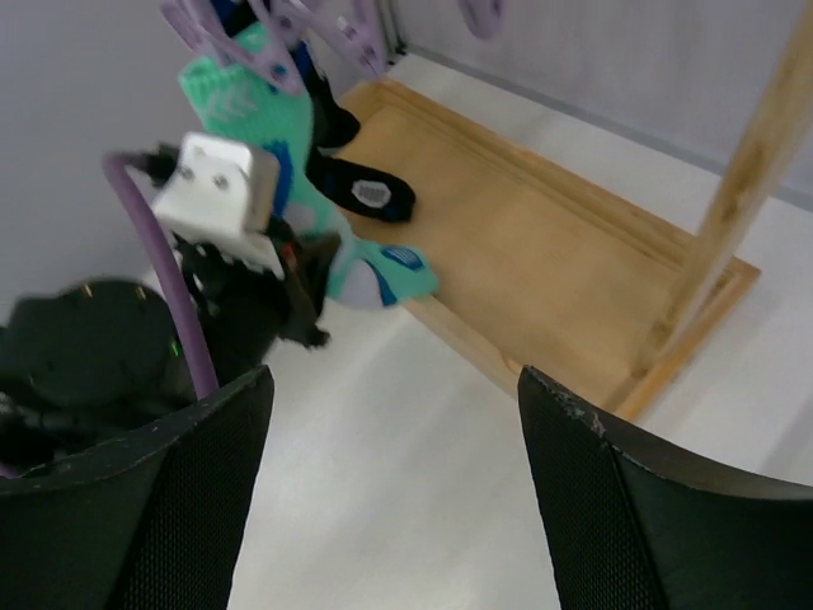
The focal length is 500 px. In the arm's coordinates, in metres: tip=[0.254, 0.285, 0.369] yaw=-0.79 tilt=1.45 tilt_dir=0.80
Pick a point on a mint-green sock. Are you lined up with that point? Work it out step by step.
Mint-green sock: pixel (238, 107)
Spot straight below the gripper: (476, 544)
Error right in the image ≈ -0.093 m
Error up in the image ≈ 0.180 m
Image right, in the arm's axes = (cos(yaw), sin(yaw)) = (cos(-0.79), sin(-0.79)) = (0.704, -0.710)
Image up, in the arm's axes = (-sin(yaw), cos(yaw)) = (0.710, 0.704)
Move = error right · image right + error up · image up = -0.093 · (0.704, -0.710) + 0.180 · (0.710, 0.704) = (0.062, 0.193) m
Target = tip + move = (0.254, 0.285) + (0.062, 0.193) = (0.316, 0.478) m
Length of the move = √(0.062² + 0.193²) = 0.203 m
Lined up (within 0.02 m)? 0.203 ≥ 0.02, so no
